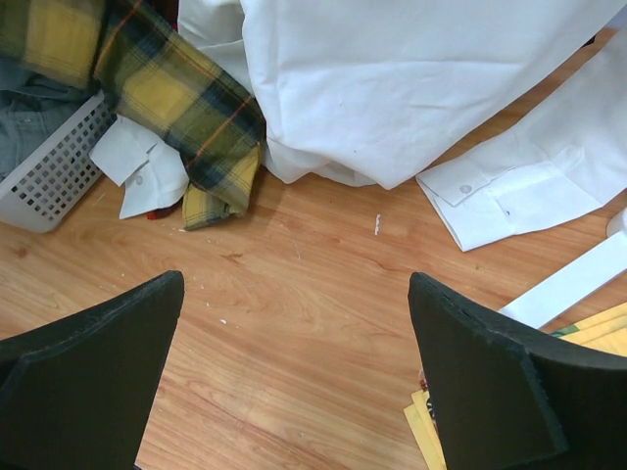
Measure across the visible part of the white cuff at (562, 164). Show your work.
Real size ≈ 13.4 cm
Opposite edges: (526, 114), (595, 210)
Size in the image = √((595 − 526)² + (210 − 114)²) = 118 px
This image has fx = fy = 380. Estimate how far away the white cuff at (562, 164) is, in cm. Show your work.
Depth = focal length × real size ÷ size in the image = 380 × 13.4 ÷ 118 = 43.2 cm
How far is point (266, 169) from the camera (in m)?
0.466
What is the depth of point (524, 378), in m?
0.071
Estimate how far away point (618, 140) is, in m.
0.361
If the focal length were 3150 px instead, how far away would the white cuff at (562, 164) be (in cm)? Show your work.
Depth = focal length × real size ÷ size in the image = 3150 × 13.4 ÷ 118 = 357.7 cm
